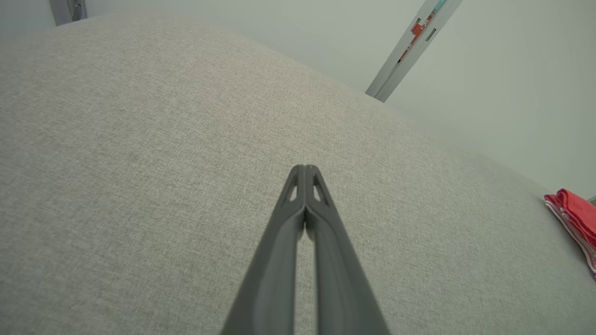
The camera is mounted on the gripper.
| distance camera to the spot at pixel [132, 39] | 27 centimetres |
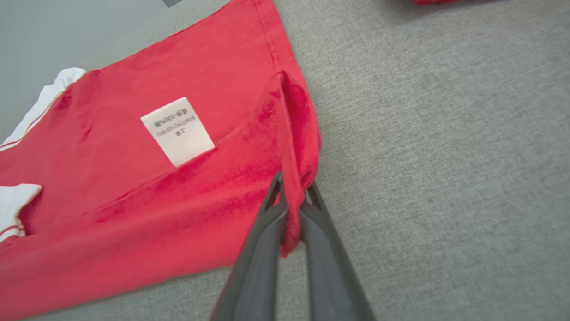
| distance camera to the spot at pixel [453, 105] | 13 centimetres |
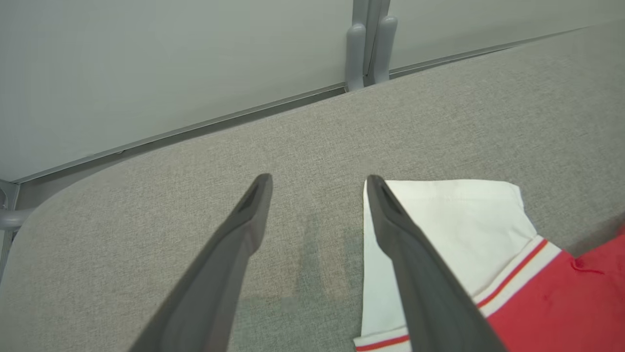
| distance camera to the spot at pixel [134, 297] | 20 centimetres |
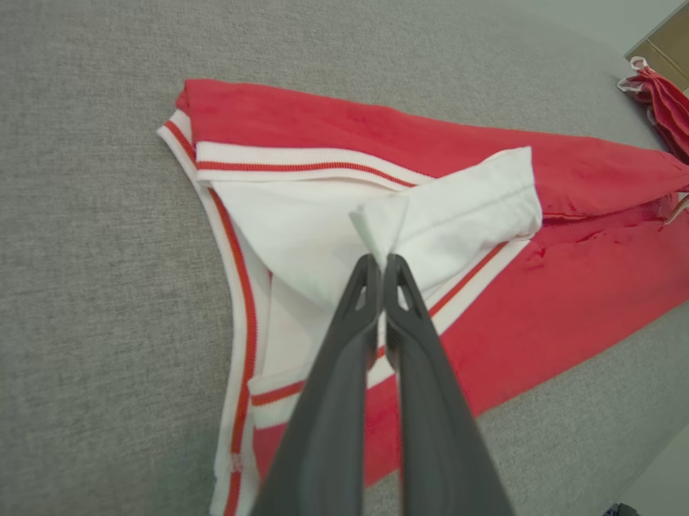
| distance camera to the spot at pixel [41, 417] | 11 centimetres |
